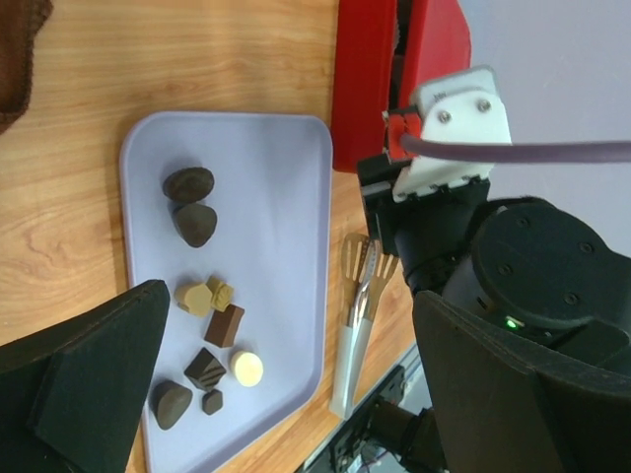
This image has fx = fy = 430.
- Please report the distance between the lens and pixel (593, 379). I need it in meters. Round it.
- 0.08 meters, roughly.
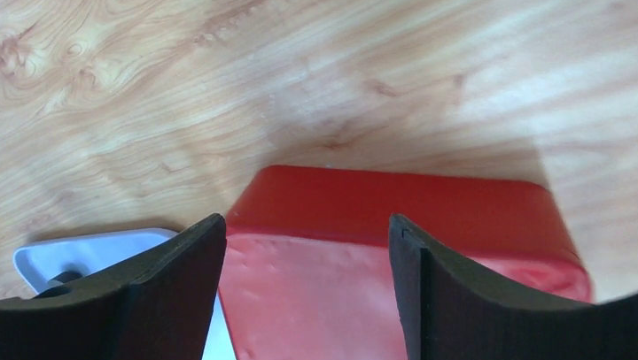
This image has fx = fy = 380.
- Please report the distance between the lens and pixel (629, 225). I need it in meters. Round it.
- 0.20 meters, roughly.
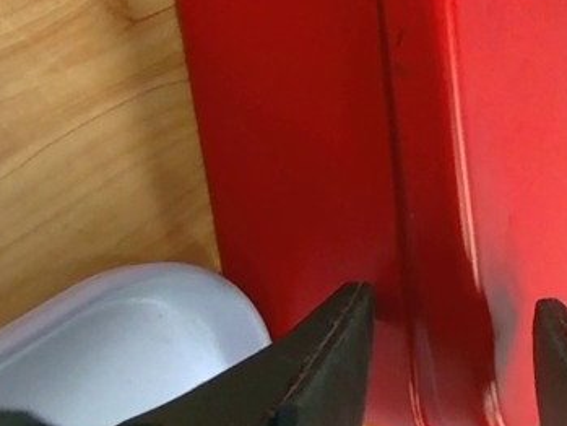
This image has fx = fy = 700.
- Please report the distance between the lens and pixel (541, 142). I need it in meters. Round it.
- 0.16 meters, roughly.
